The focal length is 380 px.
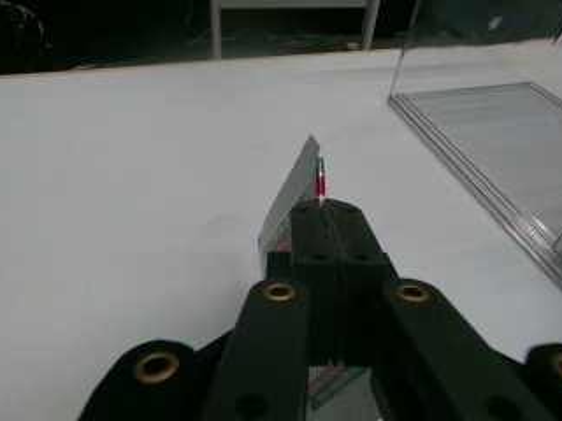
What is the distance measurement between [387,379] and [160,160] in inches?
7.70

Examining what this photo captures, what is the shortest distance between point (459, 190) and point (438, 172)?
18 millimetres

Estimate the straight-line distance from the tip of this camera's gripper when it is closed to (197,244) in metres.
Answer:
0.093

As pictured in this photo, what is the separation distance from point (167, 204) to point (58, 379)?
0.314 feet

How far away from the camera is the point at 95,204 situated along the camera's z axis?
203mm

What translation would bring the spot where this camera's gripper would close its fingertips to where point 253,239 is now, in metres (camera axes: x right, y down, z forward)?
(-0.025, 0.007, 0.081)

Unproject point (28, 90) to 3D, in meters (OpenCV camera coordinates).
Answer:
(-0.184, -0.088, 0.278)

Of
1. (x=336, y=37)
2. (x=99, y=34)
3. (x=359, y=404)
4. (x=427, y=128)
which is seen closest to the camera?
(x=359, y=404)

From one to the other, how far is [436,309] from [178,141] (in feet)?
0.697

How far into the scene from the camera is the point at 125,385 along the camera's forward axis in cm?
5.2

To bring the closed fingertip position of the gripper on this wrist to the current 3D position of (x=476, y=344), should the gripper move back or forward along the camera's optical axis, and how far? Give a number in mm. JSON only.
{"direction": "back", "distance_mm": 56}

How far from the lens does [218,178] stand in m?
0.225

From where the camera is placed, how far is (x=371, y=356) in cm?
8.0

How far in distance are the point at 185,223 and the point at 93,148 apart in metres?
0.089

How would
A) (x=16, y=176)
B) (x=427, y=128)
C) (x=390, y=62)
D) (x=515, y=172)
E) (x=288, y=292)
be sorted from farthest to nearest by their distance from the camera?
(x=390, y=62) > (x=427, y=128) > (x=515, y=172) > (x=16, y=176) > (x=288, y=292)

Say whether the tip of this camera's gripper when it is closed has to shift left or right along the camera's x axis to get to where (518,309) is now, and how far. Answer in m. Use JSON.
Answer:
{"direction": "right", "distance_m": 0.101}

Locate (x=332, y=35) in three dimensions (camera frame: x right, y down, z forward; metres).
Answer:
(0.274, -0.926, 2.011)

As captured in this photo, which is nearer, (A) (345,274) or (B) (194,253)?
(A) (345,274)

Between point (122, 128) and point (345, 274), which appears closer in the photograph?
point (345, 274)

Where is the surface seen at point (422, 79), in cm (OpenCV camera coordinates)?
(10.0, -9.2, 26.7)

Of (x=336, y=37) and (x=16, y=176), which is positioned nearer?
(x=16, y=176)

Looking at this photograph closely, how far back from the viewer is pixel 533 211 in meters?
0.213

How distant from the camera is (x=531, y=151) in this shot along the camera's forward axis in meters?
0.254

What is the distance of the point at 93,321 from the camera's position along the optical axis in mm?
158

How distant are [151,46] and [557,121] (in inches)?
58.30

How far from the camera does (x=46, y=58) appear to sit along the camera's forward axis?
1312 millimetres

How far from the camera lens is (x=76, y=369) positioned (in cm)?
14.5
